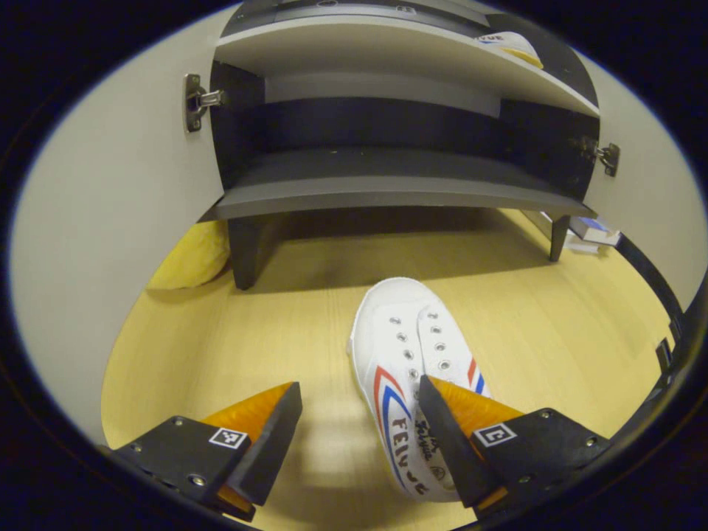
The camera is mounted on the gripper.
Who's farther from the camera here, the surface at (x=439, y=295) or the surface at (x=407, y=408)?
surface at (x=439, y=295)
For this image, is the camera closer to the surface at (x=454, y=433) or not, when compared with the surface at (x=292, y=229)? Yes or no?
yes
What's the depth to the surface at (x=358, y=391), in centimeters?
16.6
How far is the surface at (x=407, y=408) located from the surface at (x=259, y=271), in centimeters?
24.2
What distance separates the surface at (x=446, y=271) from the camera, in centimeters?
27.3
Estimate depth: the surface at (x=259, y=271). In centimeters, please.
28.2
